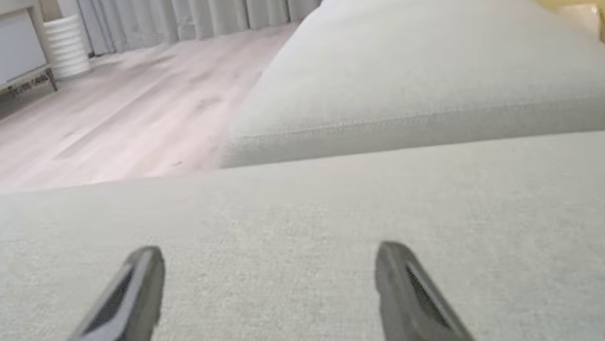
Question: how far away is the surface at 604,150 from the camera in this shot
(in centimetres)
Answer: 39.5

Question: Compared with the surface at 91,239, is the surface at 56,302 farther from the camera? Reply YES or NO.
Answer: NO.

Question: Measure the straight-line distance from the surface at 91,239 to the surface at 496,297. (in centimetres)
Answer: 28.6

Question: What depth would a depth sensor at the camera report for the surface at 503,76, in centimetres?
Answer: 68.2

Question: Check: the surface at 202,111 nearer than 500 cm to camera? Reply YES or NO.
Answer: YES.

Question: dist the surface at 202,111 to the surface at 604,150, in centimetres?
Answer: 186.7

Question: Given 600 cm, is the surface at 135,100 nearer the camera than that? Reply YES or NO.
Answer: YES.

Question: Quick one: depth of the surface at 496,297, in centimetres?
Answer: 25.3

